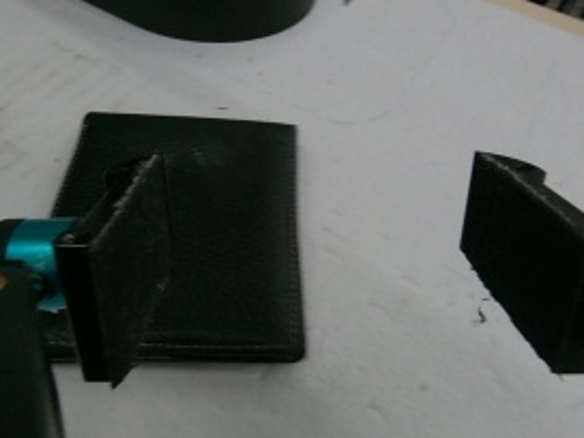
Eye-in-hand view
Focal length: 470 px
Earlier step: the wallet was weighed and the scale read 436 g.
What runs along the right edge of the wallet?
A line of stitching runs along it.

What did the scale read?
The scale read 436 g.

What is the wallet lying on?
A white surface

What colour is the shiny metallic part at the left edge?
It is teal blue.

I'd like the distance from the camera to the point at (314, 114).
It's 249 millimeters away.

